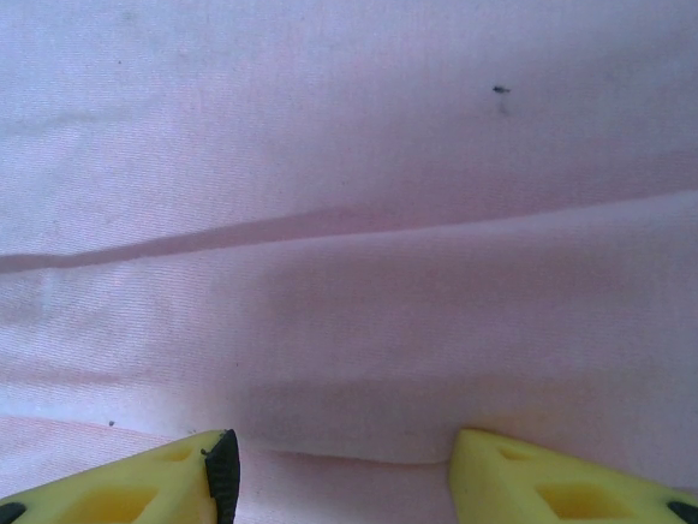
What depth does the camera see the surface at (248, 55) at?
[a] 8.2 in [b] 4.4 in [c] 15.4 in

[b]

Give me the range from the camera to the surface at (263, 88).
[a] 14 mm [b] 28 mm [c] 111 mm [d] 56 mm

[c]

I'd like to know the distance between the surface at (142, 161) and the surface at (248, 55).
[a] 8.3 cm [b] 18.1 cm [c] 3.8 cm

[c]

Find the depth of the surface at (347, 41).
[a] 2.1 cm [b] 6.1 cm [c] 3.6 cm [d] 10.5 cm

[d]

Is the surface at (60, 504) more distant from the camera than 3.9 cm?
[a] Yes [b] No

[a]

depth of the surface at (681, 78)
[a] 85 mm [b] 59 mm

[a]

